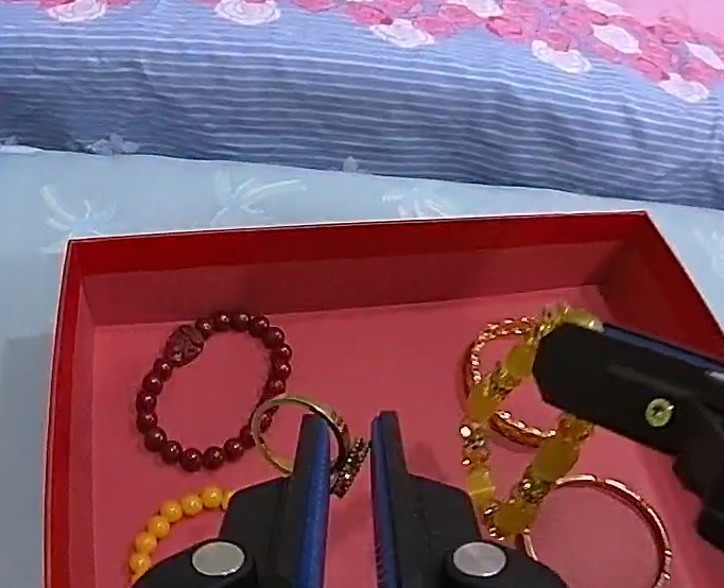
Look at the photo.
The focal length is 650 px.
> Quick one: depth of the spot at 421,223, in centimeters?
24.3 centimeters
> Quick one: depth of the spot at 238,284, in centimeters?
24.5 centimeters
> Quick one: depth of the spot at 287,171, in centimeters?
32.5 centimeters
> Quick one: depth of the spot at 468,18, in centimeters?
39.2 centimeters
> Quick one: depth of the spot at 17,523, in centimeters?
19.1 centimeters
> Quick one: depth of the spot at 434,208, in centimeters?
32.0 centimeters
